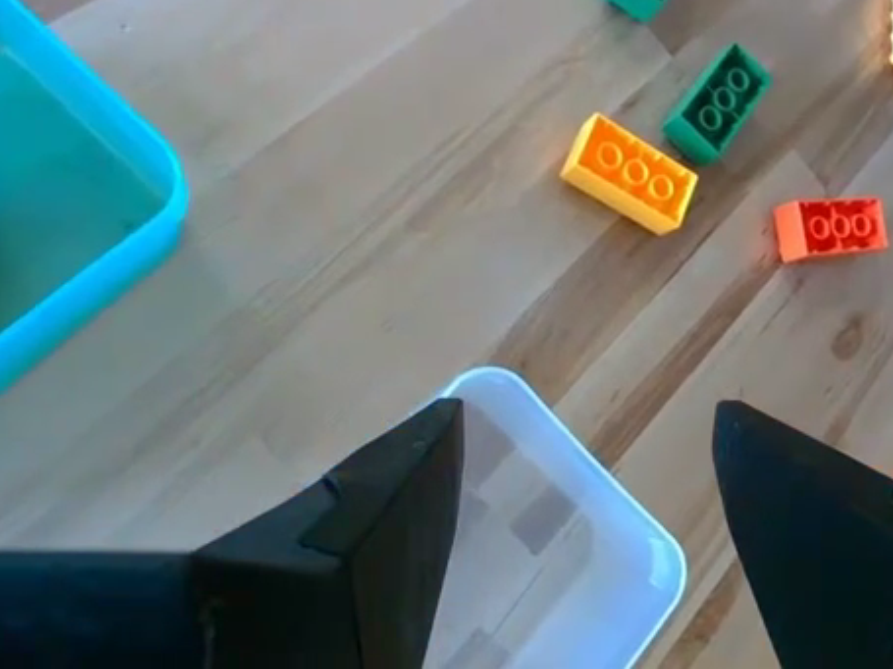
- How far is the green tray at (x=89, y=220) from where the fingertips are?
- 10.0 inches
